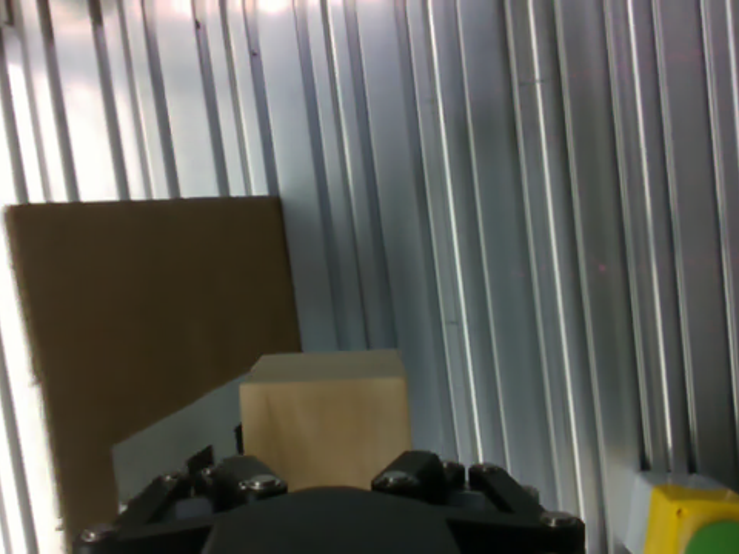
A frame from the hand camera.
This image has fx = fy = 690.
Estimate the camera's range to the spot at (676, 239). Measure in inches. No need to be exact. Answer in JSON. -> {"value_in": 23}
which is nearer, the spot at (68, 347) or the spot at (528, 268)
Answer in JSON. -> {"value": "spot at (68, 347)"}
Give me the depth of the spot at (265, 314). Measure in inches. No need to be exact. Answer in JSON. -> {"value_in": 21}
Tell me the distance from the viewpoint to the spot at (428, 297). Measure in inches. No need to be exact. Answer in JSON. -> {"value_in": 23}
